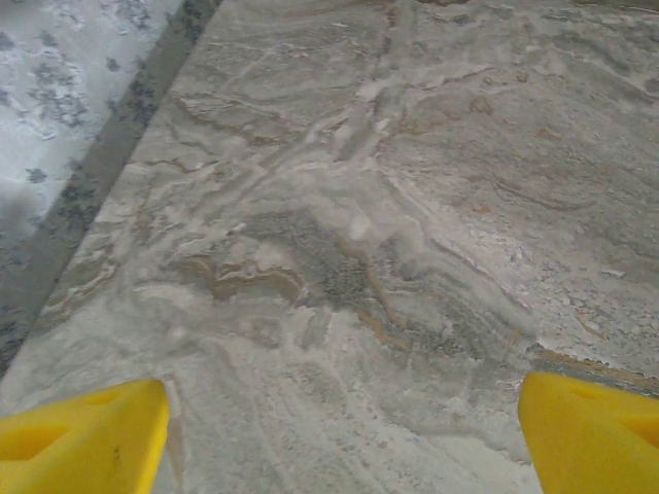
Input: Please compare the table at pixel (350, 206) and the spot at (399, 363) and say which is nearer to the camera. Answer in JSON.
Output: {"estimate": "spot at (399, 363)"}
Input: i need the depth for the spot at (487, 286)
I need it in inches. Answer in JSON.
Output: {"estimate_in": 7.7}
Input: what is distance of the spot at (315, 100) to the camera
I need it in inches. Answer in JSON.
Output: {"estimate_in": 11.1}
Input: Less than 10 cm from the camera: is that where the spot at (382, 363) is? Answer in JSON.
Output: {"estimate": false}
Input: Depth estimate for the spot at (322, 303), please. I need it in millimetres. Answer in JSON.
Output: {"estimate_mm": 211}
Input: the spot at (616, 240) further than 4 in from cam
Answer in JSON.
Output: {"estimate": true}
